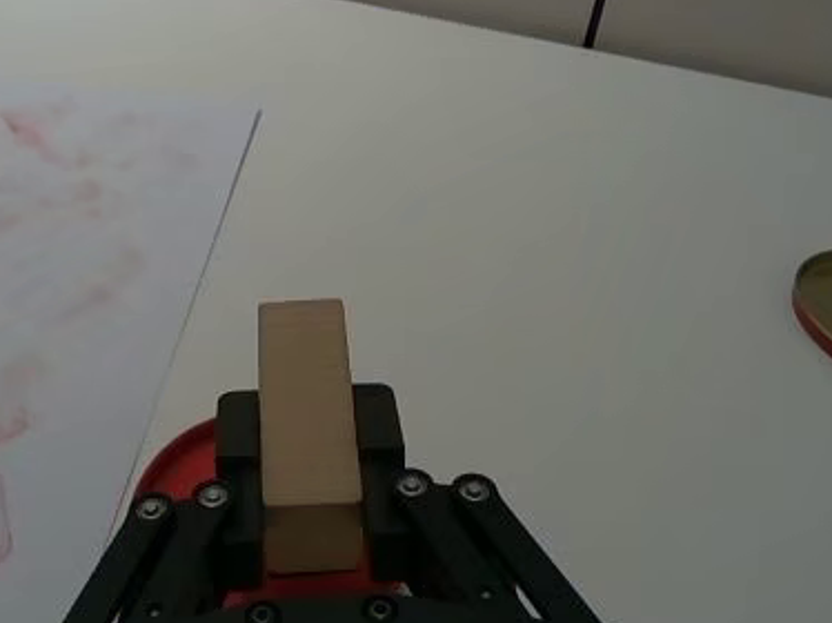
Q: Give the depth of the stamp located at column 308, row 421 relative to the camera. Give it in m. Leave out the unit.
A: 0.156
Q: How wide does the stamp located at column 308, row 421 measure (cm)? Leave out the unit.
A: 1.7
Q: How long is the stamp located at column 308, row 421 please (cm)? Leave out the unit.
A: 4.9
